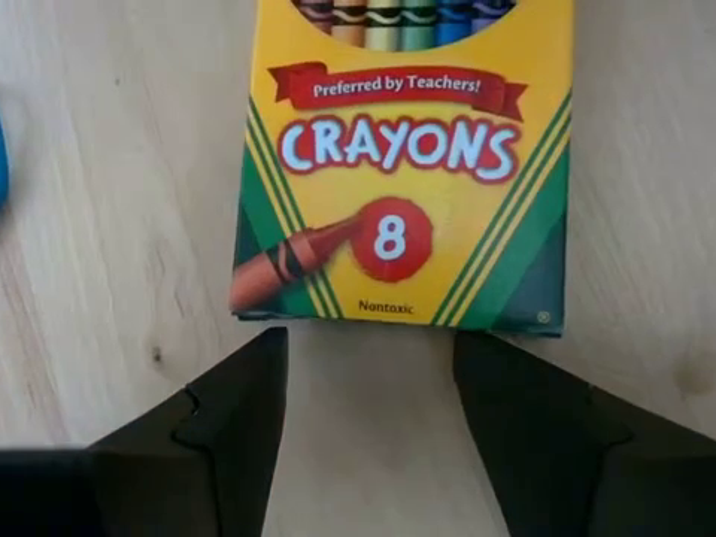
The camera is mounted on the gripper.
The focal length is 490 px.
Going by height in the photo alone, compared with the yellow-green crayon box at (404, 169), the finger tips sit lower.
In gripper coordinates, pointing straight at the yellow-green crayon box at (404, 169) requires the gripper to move up.
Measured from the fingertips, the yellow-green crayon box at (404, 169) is 40 mm away.
